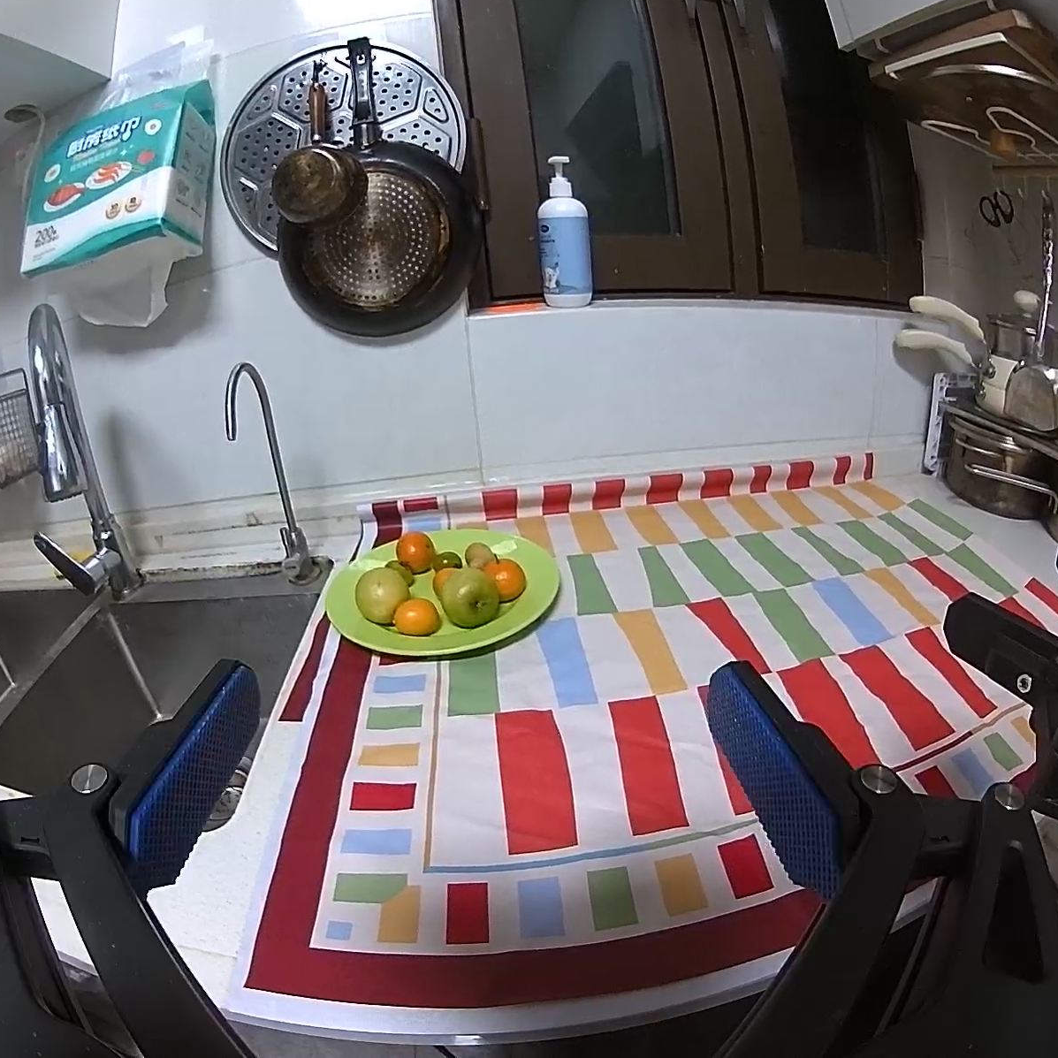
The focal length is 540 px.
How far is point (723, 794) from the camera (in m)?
0.270
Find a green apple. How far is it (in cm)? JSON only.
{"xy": [468, 597], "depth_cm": 44.4}
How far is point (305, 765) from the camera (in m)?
0.327
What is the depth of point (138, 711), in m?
0.408
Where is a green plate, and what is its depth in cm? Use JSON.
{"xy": [541, 573], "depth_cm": 51.4}
